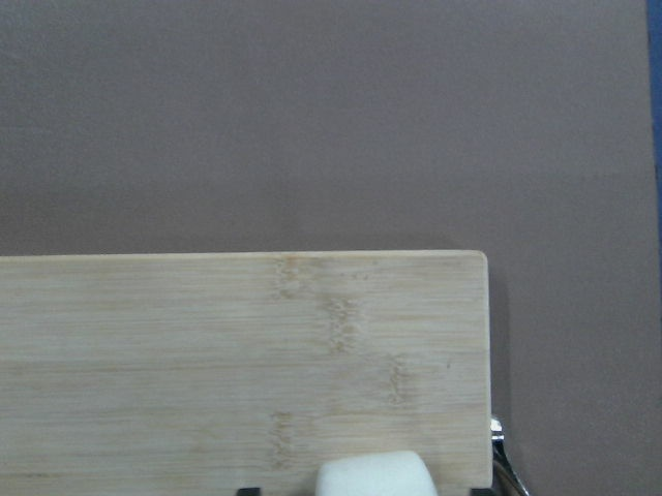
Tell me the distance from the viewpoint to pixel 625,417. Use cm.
I'd estimate 18.2 centimeters.
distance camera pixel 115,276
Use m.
About 0.161 meters.
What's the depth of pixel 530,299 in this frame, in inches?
The camera is 7.2 inches from pixel 530,299.
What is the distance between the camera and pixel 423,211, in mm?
The depth is 182 millimeters.
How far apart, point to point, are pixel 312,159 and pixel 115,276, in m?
Around 0.081 meters.
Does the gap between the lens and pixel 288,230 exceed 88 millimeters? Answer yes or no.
Yes
